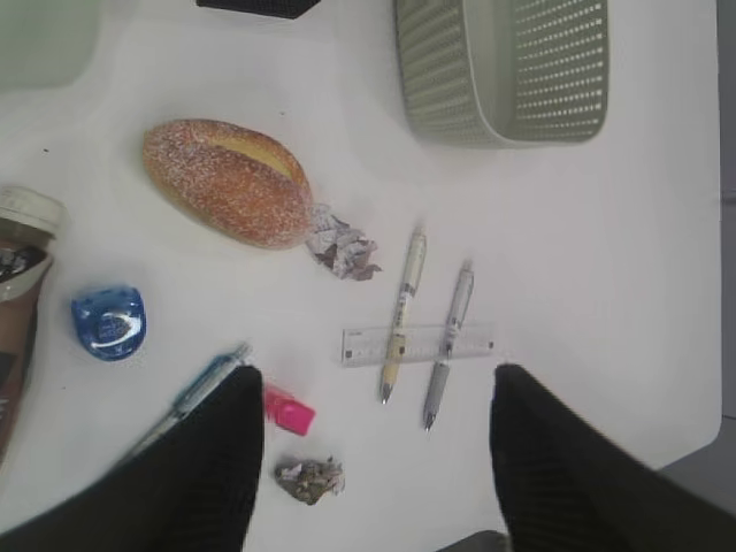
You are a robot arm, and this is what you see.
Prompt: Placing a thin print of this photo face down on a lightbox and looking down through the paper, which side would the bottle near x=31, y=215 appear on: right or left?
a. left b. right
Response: b

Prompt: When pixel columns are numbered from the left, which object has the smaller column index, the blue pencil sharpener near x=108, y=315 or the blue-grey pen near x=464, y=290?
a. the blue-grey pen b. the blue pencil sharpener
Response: b

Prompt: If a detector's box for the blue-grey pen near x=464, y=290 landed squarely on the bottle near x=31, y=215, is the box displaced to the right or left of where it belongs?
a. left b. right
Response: a

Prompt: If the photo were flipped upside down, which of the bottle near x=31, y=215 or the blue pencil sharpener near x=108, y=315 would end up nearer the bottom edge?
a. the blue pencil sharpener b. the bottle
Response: b

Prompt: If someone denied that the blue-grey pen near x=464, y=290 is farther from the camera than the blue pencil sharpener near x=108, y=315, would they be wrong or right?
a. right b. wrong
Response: b

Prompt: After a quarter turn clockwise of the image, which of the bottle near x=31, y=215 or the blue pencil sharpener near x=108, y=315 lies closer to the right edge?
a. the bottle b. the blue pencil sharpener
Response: a

